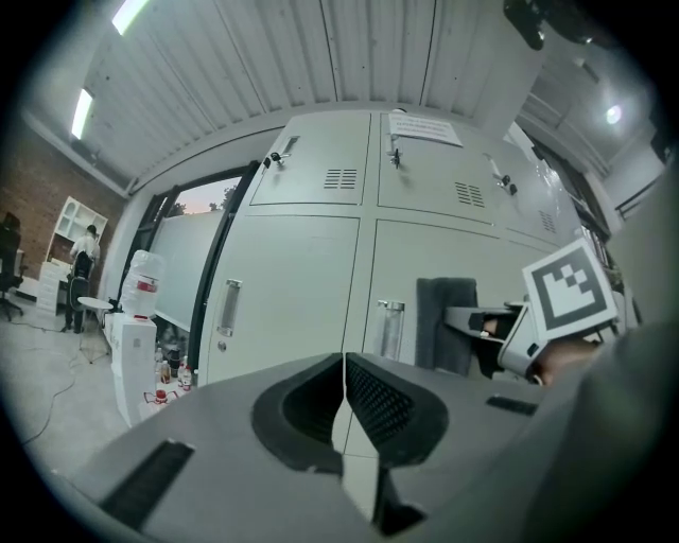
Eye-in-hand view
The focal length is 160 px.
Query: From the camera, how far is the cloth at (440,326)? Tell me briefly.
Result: From where the picture was taken, the cloth at (440,326) is about 20.2 centimetres away.
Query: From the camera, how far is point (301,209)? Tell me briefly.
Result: From where the picture was taken, point (301,209) is about 30.8 centimetres away.
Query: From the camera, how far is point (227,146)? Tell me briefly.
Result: From where the picture was taken, point (227,146) is about 126.7 centimetres away.
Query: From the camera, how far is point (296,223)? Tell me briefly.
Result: From where the picture was taken, point (296,223) is about 30.0 centimetres away.
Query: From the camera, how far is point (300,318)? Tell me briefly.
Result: From where the picture was taken, point (300,318) is about 24.9 centimetres away.
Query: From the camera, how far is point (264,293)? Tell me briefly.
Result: From where the picture was taken, point (264,293) is about 26.8 centimetres away.
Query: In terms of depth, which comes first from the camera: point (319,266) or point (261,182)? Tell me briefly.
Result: Comparing point (319,266) with point (261,182), the nearer to the camera is point (319,266).
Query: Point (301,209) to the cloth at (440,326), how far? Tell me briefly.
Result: Between point (301,209) and the cloth at (440,326), the distance is 32.1 centimetres.
